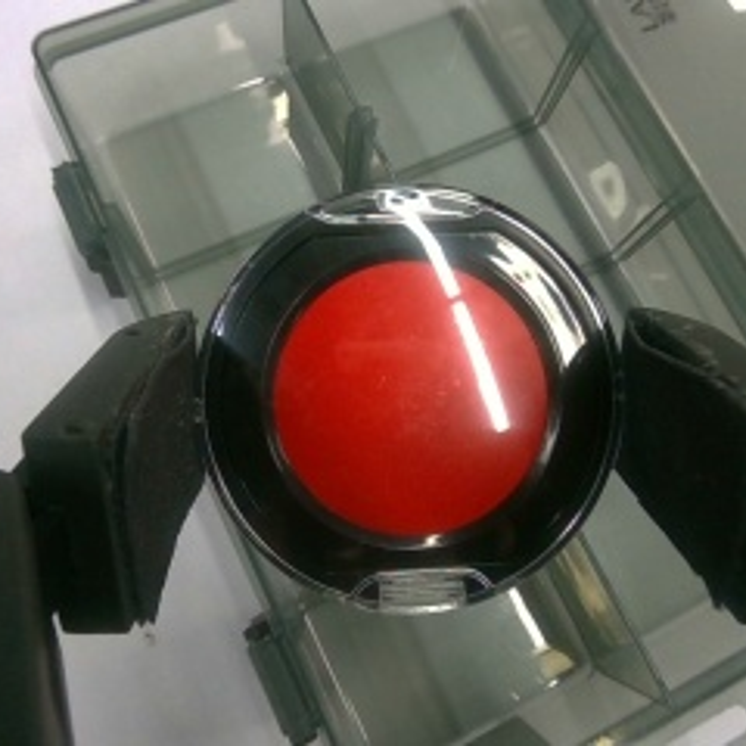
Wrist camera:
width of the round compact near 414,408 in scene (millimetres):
55
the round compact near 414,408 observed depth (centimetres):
8.4
